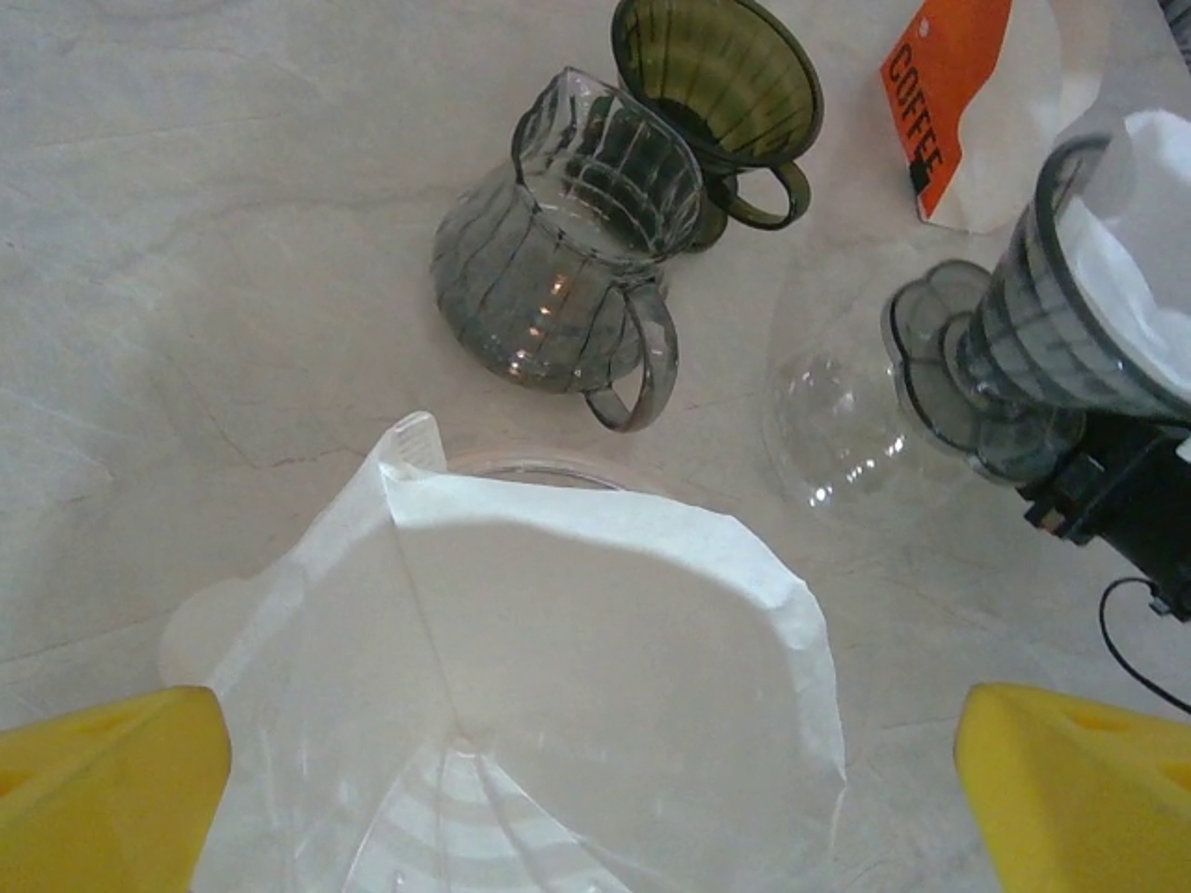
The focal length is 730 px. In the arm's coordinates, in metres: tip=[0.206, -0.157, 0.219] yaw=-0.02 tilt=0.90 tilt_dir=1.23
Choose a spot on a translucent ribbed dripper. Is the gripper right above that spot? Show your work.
Translucent ribbed dripper: at (458, 828)
Going straight down, the gripper lands at: (443, 734)
Gap right in the picture ~ 0.002 m
Gap up in the picture ~ -0.020 m
Picture right, in the arm's axes = (cos(yaw), sin(yaw)) = (cos(-0.02), sin(-0.02)) = (1.000, -0.020)
Picture up, in the arm's axes = (-sin(yaw), cos(yaw)) = (0.020, 1.000)
Move = gap right * picture right + gap up * picture up = 0.002 * (1.000, -0.020) + (-0.020) * (0.020, 1.000) = (0.002, -0.020) m
Target = tip + move = (0.206, -0.157) + (0.002, -0.020) = (0.208, -0.177) m
Distance to move = sqrt(0.002**2 + (-0.020)**2) = 0.02010 m
Lined up (within 0.02 m)? 0.02010 >= 0.02, so no
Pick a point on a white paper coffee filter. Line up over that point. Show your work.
White paper coffee filter: at (598, 631)
Going straight down, the gripper lands at: (443, 734)
Gap right in the picture ~ 0.024 m
Gap up in the picture ~ 0.019 m
Picture right, in the arm's axes = (cos(yaw), sin(yaw)) = (cos(-0.02), sin(-0.02)) = (1.000, -0.020)
Picture up, in the arm's axes = (-sin(yaw), cos(yaw)) = (0.020, 1.000)
Move = gap right * picture right + gap up * picture up = 0.024 * (1.000, -0.020) + 0.019 * (0.020, 1.000) = (0.024, 0.019) m
Target = tip + move = (0.206, -0.157) + (0.024, 0.019) = (0.230, -0.138) m
Distance to move = sqrt(0.024**2 + 0.019**2) = 0.031 m
Lined up before moving (within 0.02 m)? 0.031 >= 0.02, so no
